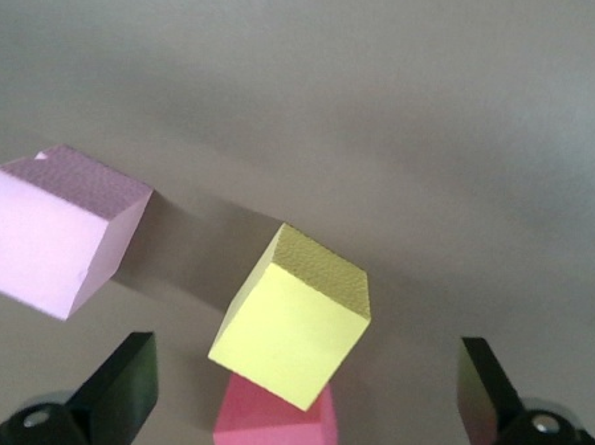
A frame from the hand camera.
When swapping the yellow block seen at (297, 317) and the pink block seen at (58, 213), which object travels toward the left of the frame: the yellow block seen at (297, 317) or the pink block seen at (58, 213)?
the yellow block
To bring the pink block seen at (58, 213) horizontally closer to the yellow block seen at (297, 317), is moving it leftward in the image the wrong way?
yes
